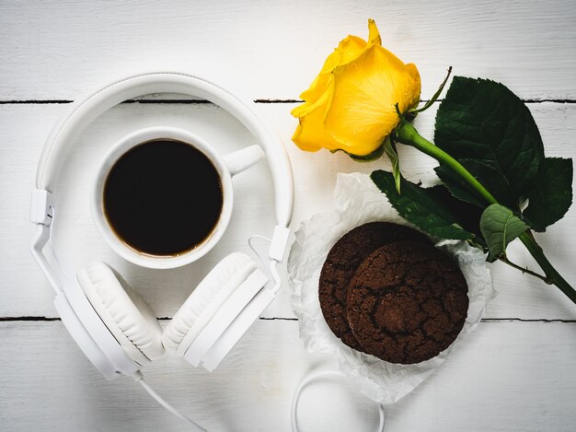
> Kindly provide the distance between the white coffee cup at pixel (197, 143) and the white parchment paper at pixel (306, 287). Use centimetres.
11.9 centimetres.
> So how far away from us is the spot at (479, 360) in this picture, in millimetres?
479 millimetres.
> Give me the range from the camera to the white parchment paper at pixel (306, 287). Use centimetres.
46.7 centimetres.
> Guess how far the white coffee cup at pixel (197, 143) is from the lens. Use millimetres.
425 millimetres.
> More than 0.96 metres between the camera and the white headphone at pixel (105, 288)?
No.
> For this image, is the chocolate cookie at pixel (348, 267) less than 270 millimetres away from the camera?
No.
